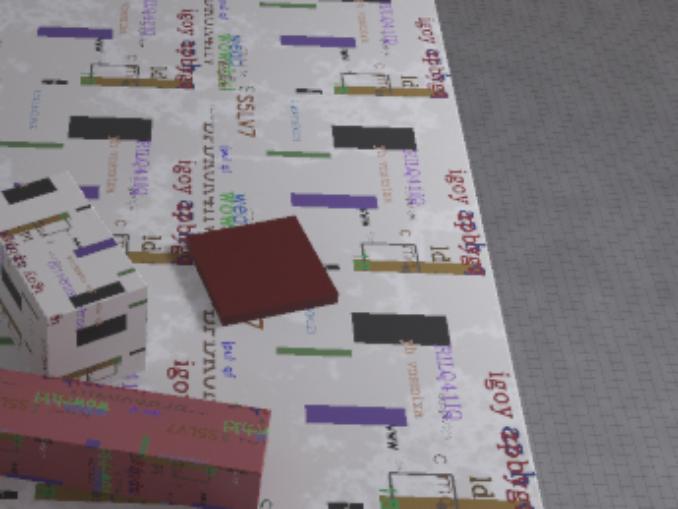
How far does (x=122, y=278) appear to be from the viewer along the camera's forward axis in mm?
864

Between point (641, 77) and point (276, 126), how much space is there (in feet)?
5.550

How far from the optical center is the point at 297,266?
0.985m

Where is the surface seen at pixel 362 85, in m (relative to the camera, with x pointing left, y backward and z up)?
(-0.019, -1.159, 0.134)

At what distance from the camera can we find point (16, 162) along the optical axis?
104.7 cm

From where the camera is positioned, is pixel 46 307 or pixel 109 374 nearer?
pixel 46 307

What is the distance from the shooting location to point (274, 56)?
1177 millimetres

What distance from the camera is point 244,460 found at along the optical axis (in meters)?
0.819

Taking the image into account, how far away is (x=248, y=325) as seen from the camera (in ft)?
3.125

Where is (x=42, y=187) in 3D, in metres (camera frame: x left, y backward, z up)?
(0.190, -0.915, 0.042)

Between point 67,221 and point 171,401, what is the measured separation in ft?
0.454

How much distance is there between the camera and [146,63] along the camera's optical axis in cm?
115.2

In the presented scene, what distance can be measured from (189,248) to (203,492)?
215 millimetres

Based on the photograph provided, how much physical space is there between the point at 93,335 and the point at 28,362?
0.062 m

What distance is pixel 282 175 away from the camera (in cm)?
106.7
